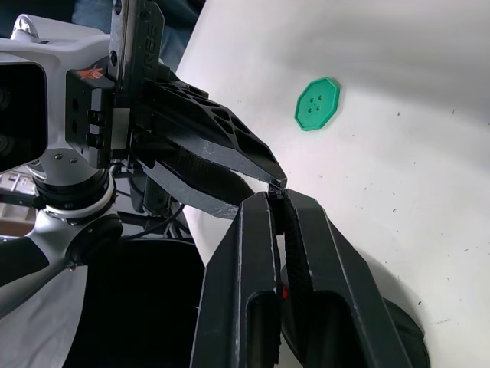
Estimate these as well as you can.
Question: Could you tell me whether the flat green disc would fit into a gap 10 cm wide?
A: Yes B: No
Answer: A

